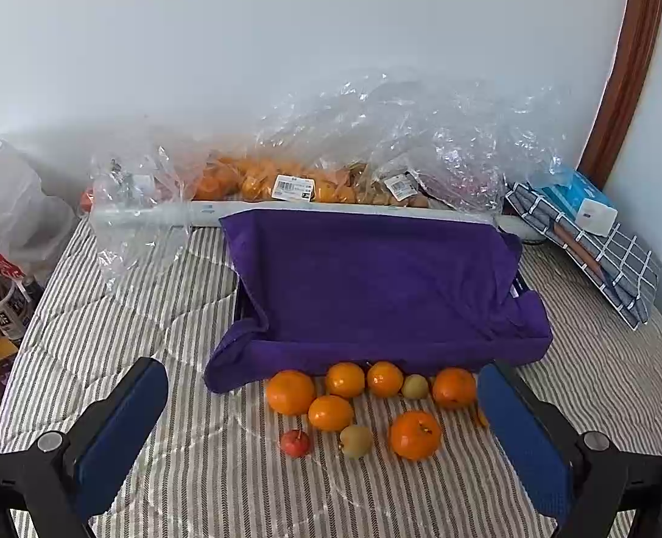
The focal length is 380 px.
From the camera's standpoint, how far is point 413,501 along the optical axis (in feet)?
0.835

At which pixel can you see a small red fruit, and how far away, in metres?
[295, 442], 0.270 metres

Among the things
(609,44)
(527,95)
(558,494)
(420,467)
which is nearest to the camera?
(558,494)

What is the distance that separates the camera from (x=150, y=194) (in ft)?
1.358

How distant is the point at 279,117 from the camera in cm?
53.1

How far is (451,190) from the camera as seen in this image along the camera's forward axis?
522 mm

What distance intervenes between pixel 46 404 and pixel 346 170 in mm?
500

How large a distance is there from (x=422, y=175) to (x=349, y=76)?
19.0 centimetres

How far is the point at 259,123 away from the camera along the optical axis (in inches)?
21.05

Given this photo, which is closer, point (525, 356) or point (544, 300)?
point (525, 356)

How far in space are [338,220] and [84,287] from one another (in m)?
0.328

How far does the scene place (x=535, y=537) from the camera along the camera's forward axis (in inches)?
8.81

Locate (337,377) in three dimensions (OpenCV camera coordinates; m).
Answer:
(0.006, 0.093, 0.313)

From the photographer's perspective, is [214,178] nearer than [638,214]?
Yes

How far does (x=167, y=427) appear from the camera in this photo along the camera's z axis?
0.280m

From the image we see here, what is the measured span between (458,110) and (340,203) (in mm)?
214

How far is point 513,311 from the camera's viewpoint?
40.7 centimetres

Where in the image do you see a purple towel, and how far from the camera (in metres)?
(379,283), 0.431 metres

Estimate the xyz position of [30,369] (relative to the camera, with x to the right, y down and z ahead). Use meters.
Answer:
(-0.310, 0.108, 0.285)
